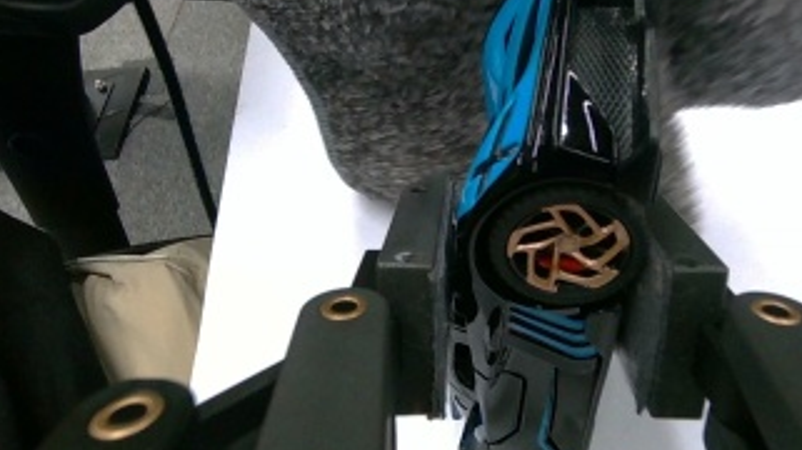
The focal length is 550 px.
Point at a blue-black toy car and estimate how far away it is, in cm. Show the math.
Pixel: (558, 193)
Edges: (460, 195), (646, 220)
Apparent span = √((646 − 460)² + (220 − 195)²) = 188 px
Actual span ≈ 2.8 cm
Distance = focal length × actual span ÷ apparent span = 550 × 2.8 ÷ 188 = 8.2 cm
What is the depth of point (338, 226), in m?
0.23
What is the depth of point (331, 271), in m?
0.22
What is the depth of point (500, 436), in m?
0.10
